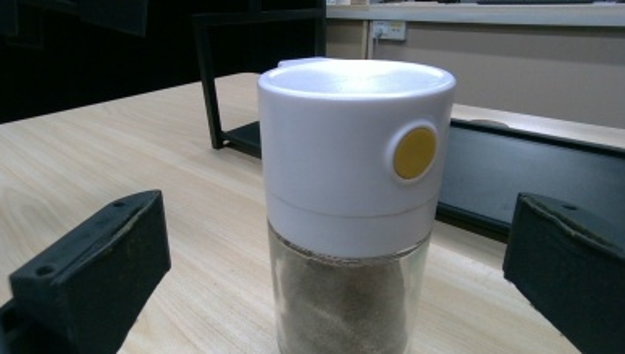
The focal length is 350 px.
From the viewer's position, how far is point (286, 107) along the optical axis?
3.90 inches

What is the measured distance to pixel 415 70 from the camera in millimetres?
119

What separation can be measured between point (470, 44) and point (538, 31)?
240 mm

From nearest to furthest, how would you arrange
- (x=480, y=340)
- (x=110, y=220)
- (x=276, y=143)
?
1. (x=110, y=220)
2. (x=276, y=143)
3. (x=480, y=340)

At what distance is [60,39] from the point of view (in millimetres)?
1171

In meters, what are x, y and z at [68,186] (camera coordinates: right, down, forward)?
(-0.233, 0.009, 0.327)

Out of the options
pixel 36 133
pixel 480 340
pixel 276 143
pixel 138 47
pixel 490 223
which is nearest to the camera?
pixel 276 143

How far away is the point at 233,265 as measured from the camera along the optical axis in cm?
23.2

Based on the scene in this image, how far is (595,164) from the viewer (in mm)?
350

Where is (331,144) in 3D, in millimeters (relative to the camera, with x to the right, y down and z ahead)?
(5, -9, 99)

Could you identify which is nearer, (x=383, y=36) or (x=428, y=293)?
(x=428, y=293)

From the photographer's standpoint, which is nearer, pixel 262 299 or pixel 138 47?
pixel 262 299

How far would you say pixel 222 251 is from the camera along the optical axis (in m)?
0.244

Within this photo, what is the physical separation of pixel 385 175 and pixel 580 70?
1.614 metres

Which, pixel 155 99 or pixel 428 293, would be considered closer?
pixel 428 293

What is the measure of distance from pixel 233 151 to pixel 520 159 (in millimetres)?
304

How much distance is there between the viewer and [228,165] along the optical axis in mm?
365

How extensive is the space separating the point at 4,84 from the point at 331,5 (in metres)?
1.382

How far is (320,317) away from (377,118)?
0.079 m

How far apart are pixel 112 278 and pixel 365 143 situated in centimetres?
6.8

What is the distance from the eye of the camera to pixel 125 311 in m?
0.073

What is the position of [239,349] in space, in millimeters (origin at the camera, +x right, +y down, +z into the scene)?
(-37, 88, 176)

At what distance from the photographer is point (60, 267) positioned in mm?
58
